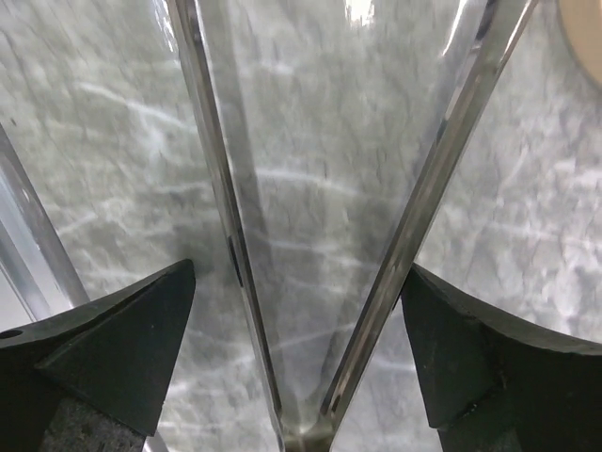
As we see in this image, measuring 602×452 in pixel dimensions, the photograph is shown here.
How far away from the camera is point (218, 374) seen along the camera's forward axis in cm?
17.5

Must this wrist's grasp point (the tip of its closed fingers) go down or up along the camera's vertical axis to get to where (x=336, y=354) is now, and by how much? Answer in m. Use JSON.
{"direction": "down", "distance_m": 0.043}

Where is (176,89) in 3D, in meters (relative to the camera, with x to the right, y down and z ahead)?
(-0.045, -0.045, 0.125)

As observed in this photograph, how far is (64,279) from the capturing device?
0.151 m

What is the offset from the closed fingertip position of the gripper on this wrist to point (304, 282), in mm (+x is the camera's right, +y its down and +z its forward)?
(4, 6, 8)

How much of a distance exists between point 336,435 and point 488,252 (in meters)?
0.125

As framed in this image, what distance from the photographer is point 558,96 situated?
0.132 meters

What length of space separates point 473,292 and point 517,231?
0.032 meters

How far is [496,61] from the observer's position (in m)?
0.126

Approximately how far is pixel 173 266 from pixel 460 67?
0.125m

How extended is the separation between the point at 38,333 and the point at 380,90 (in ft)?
0.389

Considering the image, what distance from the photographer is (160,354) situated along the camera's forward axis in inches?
4.62

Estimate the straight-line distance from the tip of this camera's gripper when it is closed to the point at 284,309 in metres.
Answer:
0.023

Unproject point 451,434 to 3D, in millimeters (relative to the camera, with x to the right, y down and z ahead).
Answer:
(37, 54, 95)

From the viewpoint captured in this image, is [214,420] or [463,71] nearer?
[463,71]

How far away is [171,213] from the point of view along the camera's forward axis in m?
0.142

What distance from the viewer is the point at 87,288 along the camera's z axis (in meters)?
0.153

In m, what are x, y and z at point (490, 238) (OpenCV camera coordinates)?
(0.076, 0.006, 0.153)

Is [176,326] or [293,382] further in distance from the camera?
[293,382]

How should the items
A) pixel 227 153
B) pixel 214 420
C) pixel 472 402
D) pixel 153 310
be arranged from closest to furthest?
pixel 472 402
pixel 153 310
pixel 227 153
pixel 214 420

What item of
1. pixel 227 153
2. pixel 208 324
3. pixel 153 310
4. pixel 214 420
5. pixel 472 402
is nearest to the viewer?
pixel 472 402

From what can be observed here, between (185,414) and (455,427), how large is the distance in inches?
5.60

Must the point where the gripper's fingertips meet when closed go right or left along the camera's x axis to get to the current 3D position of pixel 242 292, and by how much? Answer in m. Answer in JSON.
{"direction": "left", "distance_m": 0.023}

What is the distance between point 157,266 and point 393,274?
3.87 inches

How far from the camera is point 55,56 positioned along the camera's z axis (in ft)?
0.389

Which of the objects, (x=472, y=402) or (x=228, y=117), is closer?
(x=472, y=402)

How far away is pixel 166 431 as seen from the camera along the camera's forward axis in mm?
189
